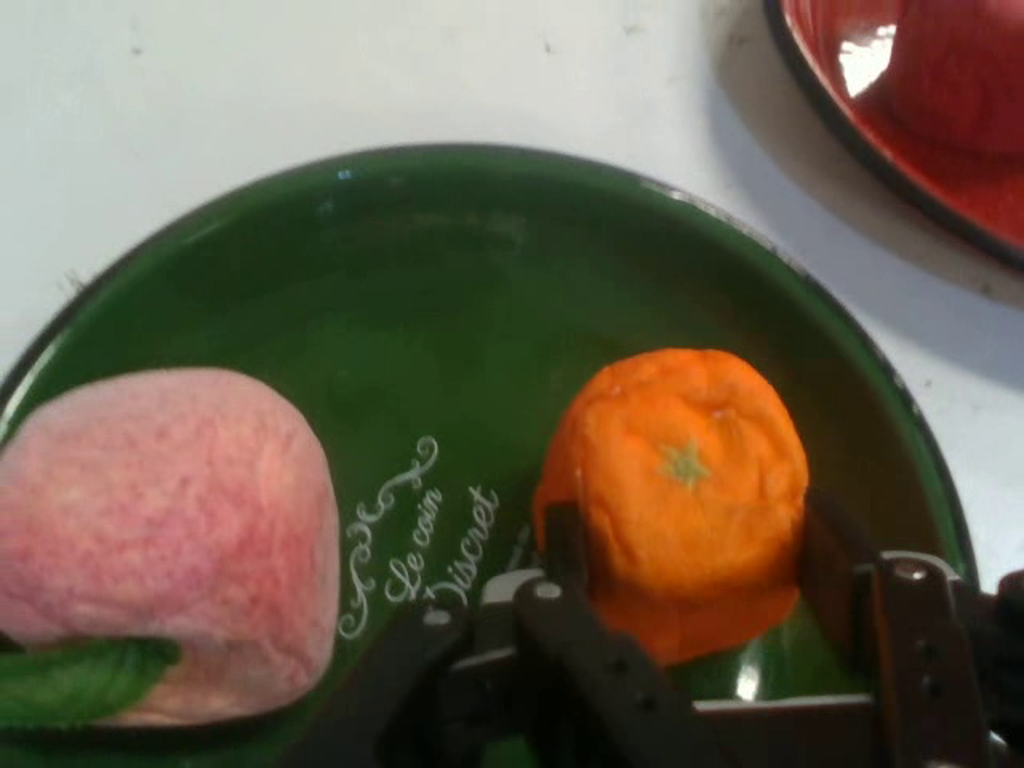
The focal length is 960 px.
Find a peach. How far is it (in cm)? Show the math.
Pixel: (168, 508)
Edge pixels: (169, 370), (169, 724)
Apparent span = 724 − 370 = 354 px
Physical span ≈ 7.1 cm
Depth = focal length × physical span ÷ apparent span = 960 × 7.1 ÷ 354 = 19.3 cm
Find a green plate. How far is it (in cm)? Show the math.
Pixel: (428, 295)
Edge pixels: (355, 156), (471, 600)
Apparent span = √((471 − 355)² + (600 − 156)²) = 459 px
Physical span ≈ 11.7 cm
Depth = focal length × physical span ÷ apparent span = 960 × 11.7 ÷ 459 = 24.5 cm
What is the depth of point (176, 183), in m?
0.282
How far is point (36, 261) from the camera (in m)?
0.266
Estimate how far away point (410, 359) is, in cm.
25.6
